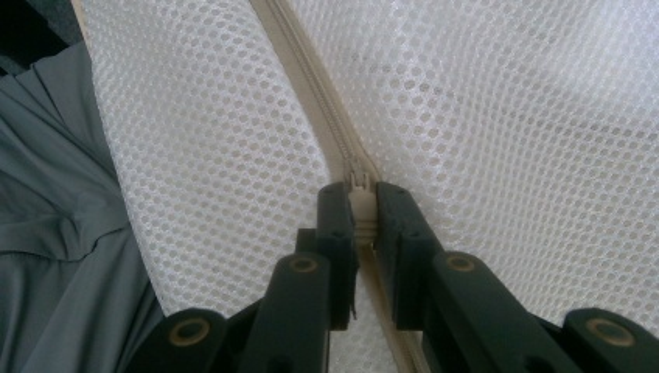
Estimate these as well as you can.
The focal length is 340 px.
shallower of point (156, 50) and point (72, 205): point (156, 50)
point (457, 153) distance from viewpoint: 120 mm
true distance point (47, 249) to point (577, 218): 278 mm
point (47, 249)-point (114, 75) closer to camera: point (114, 75)
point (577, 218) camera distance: 121 mm
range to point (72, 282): 203 mm
